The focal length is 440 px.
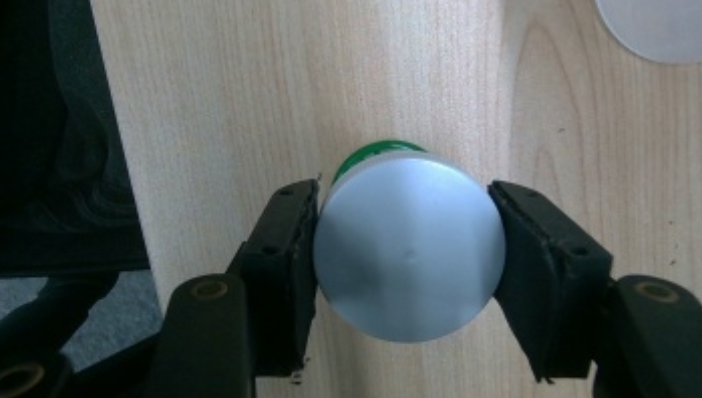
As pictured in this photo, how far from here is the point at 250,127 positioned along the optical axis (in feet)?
0.456

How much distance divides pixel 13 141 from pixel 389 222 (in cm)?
21.8

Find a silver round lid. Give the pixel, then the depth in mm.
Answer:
[407, 248], 84 mm

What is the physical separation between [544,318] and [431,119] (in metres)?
0.079

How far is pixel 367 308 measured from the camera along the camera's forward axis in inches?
3.47

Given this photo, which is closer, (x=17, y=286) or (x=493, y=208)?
(x=493, y=208)

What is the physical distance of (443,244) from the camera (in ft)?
0.277

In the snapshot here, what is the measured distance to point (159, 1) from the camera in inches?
5.18

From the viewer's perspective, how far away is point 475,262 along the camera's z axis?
0.086 metres

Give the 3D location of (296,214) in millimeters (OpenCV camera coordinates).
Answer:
(-11, 3, 86)

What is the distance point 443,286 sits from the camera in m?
0.086

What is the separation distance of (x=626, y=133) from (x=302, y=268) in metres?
0.117

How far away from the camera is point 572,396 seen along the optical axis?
15.6 centimetres

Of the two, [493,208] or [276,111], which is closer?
[493,208]

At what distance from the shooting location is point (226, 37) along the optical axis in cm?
13.3

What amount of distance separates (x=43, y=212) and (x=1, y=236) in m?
0.048

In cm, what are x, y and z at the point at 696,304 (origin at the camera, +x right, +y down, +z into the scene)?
(5.1, 1.6, 6.2)
